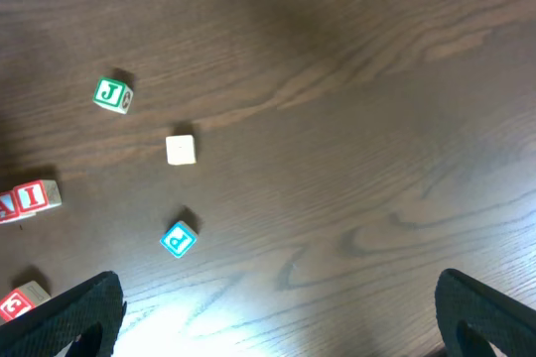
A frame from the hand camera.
which direction should the gripper slide sideways so it gets farther from the cube at (29, 296)?

right

With the block at (112, 94) as the reference, is the cube at (29, 296) to its left or right in the image?

left

To get the cube at (29, 296) to the block at (112, 94), which way does it have to go in the frame: down or up?

up

